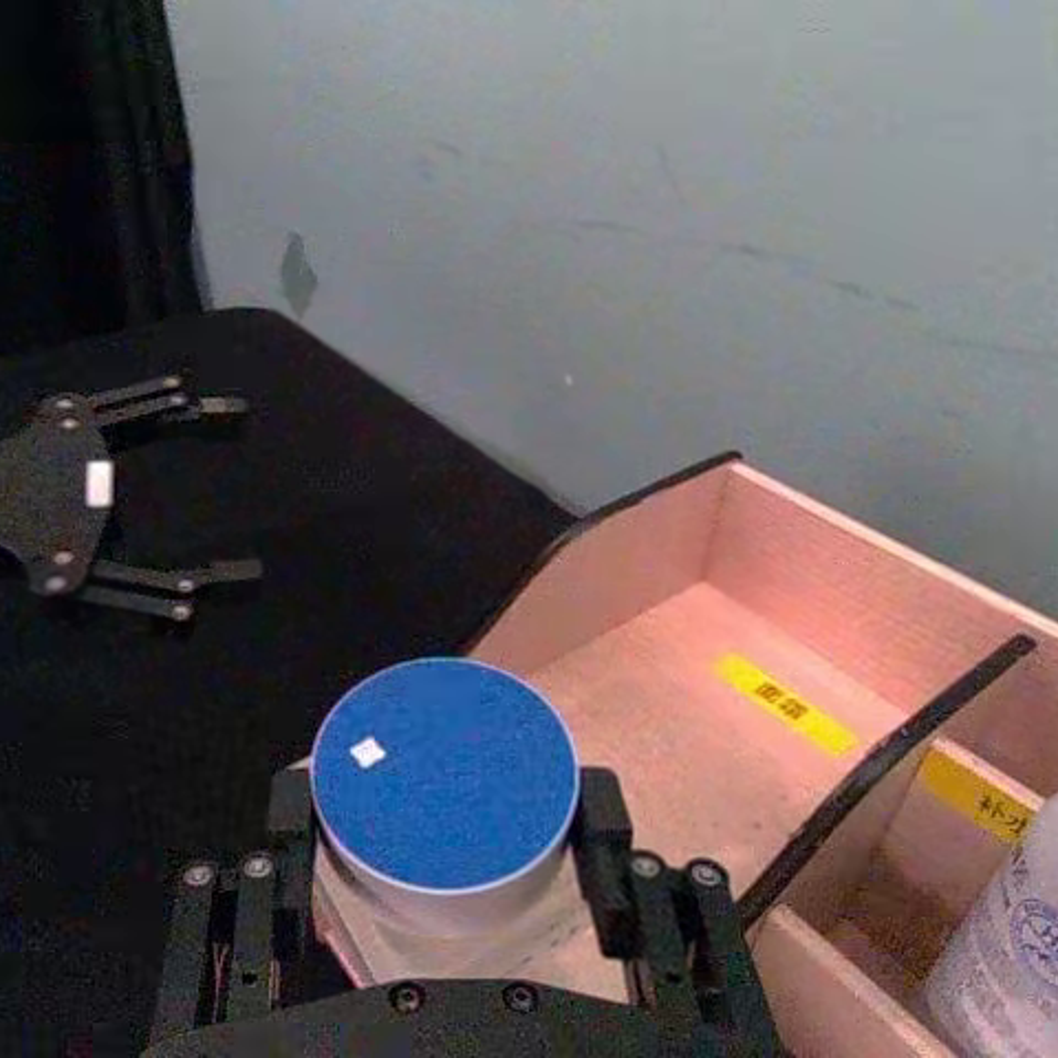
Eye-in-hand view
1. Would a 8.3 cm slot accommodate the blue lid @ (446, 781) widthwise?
yes
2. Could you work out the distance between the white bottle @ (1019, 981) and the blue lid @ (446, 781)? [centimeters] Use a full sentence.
distance from the white bottle @ (1019, 981) to the blue lid @ (446, 781) is roughly 12.4 cm
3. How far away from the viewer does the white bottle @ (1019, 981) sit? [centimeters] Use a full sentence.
The estimated depth of the white bottle @ (1019, 981) from the camera is 16.9 cm.
